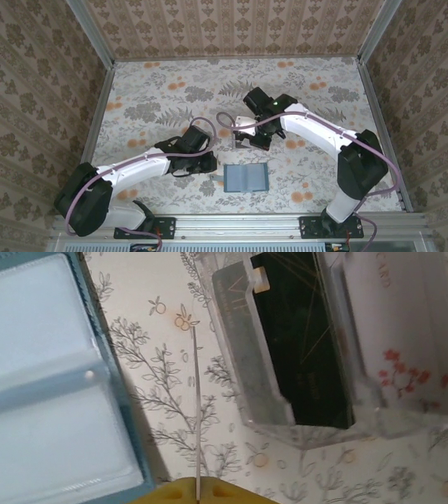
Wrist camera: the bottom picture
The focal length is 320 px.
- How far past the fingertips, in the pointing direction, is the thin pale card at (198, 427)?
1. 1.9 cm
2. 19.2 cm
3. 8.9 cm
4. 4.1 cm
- 3
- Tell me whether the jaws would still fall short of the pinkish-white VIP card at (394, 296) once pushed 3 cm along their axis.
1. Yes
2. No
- 1
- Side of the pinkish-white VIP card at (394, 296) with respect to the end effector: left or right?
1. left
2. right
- 2
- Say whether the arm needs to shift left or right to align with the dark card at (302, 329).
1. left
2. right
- 2
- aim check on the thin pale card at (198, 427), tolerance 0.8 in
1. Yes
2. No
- 2
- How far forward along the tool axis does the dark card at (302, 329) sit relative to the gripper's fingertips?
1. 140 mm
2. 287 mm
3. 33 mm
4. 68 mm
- 4
